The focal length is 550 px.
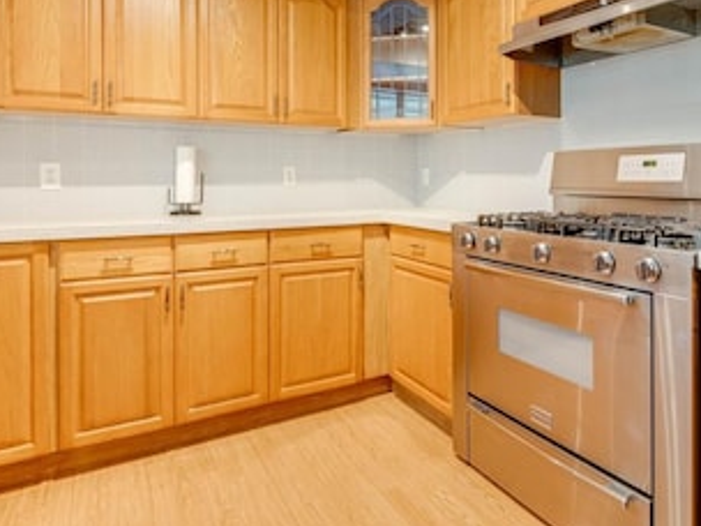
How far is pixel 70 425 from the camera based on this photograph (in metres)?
2.23

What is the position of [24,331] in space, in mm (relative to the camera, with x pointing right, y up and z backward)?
(-1140, -214, -2110)

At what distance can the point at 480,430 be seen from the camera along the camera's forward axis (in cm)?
208

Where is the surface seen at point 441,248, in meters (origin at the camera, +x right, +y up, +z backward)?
(0.39, 0.08, -2.32)

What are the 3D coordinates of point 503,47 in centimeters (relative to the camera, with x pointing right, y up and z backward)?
(62, 87, -207)

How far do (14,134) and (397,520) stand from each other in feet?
7.19

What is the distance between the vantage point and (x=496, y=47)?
227 cm

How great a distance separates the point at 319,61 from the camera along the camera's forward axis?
2730mm

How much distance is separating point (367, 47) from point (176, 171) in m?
1.16

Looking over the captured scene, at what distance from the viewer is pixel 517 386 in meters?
1.88

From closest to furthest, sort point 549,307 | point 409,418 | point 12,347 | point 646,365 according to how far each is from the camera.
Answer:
1. point 646,365
2. point 549,307
3. point 12,347
4. point 409,418

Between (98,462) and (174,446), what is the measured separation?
0.28 m

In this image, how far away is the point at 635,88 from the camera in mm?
2004

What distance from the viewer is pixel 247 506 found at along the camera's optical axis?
79.7 inches

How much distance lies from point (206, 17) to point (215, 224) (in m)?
0.97

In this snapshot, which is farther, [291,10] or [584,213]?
[291,10]

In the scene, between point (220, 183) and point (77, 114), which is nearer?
point (77, 114)

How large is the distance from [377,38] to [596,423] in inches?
83.4

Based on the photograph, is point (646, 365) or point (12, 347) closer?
point (646, 365)

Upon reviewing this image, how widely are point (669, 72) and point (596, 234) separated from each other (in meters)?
0.81

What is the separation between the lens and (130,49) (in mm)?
2328

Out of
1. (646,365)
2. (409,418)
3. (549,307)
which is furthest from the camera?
(409,418)

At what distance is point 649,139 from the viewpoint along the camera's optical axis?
77.6 inches
